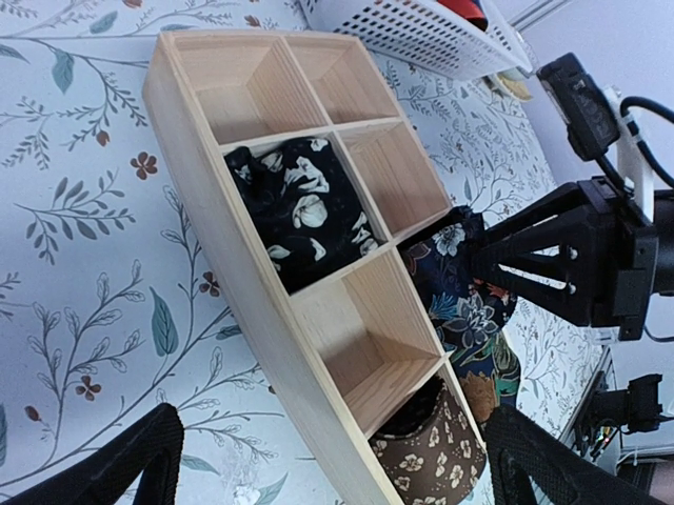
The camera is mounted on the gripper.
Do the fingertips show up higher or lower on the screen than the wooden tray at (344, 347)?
lower
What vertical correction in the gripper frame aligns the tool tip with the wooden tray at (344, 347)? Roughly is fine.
7 cm down
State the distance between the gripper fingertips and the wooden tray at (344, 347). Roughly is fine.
approximately 13 cm
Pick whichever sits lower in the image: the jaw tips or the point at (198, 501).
the point at (198, 501)
